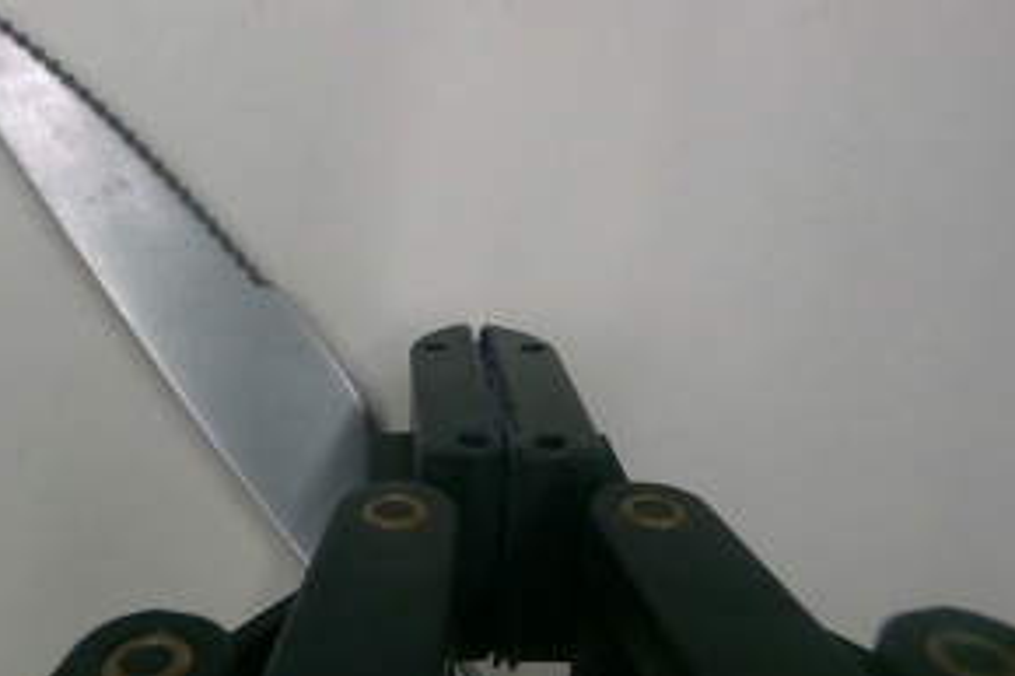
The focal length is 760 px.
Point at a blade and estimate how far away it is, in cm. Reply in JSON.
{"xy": [190, 330], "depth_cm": 10.4}
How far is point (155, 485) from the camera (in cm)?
11.1
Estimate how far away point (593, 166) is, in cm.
12.2
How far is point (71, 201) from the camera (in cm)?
11.3
